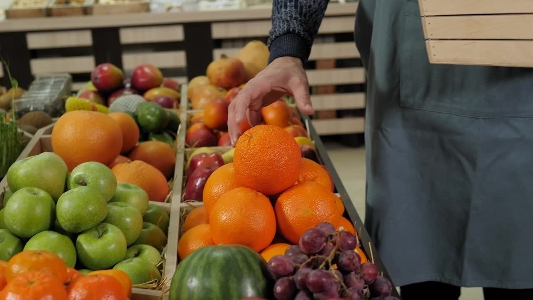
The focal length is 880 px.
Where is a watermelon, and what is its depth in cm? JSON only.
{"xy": [221, 275], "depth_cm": 99.1}
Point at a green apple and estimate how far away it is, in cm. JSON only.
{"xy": [39, 174], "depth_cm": 120.9}
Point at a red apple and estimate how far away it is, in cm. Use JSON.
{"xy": [205, 161], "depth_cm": 149.1}
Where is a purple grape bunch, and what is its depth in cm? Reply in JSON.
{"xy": [327, 269], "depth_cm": 95.6}
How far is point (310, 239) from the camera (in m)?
0.954
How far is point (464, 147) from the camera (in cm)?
137.0
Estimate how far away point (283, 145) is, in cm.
115.8
